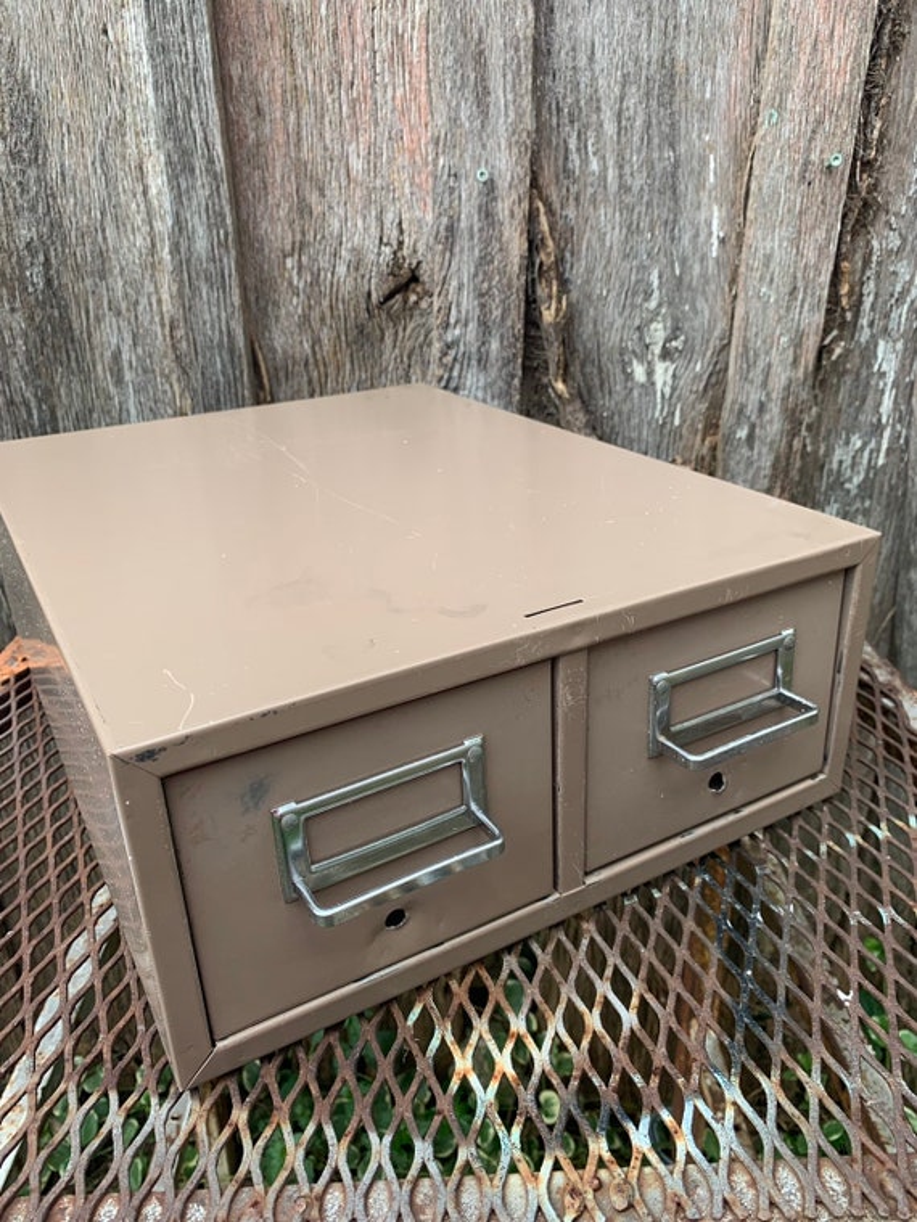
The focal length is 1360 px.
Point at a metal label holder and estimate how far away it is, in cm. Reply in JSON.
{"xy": [388, 846], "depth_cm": 46.4}
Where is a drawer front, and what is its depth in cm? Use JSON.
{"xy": [364, 843], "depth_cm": 46.3}
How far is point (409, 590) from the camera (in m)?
0.486
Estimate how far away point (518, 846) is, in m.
0.499
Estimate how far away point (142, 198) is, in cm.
68.8
